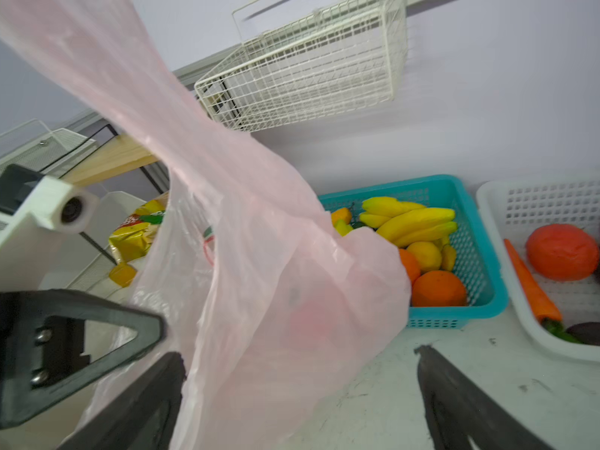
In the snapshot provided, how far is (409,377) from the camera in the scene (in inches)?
14.58

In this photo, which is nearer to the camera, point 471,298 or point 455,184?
point 471,298

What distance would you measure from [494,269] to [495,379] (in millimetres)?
138

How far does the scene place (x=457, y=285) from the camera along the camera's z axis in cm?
36.3

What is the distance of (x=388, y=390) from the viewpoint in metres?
0.370

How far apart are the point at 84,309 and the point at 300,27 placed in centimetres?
42.8

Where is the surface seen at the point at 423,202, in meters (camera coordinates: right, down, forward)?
(0.240, -0.042, 0.492)

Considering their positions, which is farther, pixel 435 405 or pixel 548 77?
pixel 548 77

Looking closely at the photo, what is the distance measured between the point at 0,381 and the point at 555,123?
64.0 centimetres

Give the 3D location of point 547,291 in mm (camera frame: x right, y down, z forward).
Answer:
(362, 91, 378)

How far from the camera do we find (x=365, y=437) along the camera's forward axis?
0.343 metres

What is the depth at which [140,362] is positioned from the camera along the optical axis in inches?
6.81

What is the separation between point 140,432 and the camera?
0.073 metres

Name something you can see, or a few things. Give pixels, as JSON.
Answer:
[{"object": "carrot", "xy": [530, 286]}]

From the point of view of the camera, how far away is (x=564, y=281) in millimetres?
362

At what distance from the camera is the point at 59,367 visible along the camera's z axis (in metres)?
0.157

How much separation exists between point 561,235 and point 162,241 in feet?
1.610

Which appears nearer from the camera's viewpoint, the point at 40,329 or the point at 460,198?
the point at 40,329
